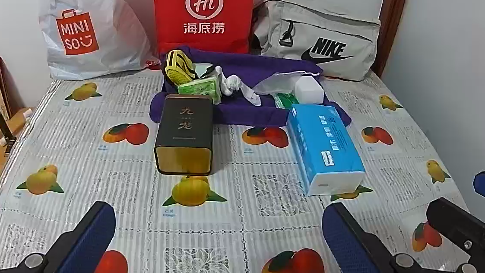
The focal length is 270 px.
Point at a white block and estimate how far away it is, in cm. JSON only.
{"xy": [310, 89], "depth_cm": 49.3}
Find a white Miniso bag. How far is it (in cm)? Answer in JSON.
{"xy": [85, 11], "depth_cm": 43.7}
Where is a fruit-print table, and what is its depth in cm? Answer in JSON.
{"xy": [198, 220], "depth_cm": 33.8}
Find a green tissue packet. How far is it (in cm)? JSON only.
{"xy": [200, 88], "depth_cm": 46.4}
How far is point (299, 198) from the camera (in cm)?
37.2
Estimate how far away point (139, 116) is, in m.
0.484
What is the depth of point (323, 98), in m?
0.522
